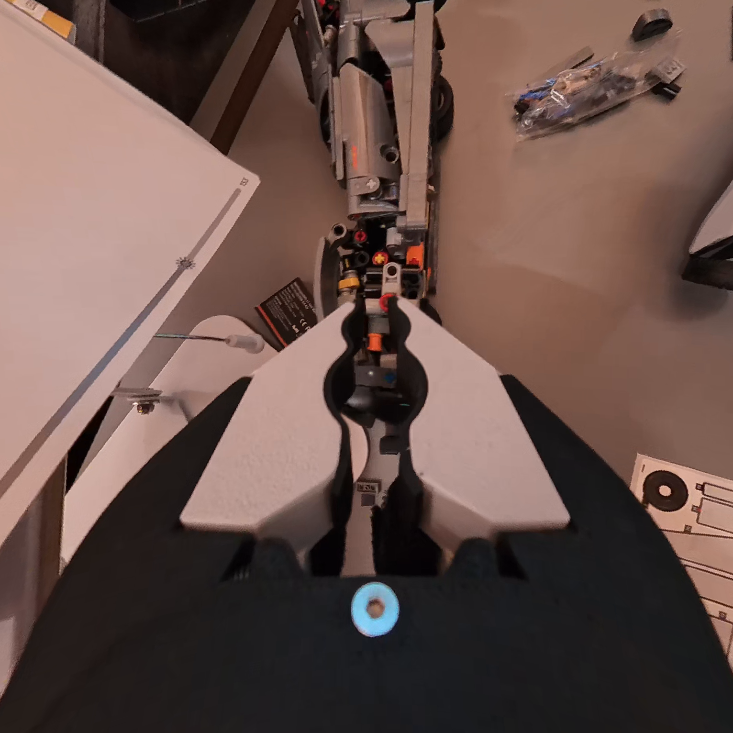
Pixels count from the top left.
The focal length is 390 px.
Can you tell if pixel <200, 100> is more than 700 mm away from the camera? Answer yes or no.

No.

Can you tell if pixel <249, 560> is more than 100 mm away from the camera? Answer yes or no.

No.

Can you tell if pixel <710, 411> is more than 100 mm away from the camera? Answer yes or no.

Yes.

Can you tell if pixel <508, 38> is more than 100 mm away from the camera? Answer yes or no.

Yes.

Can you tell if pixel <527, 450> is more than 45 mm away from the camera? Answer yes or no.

Yes.

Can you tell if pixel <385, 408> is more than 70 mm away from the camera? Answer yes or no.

Yes.

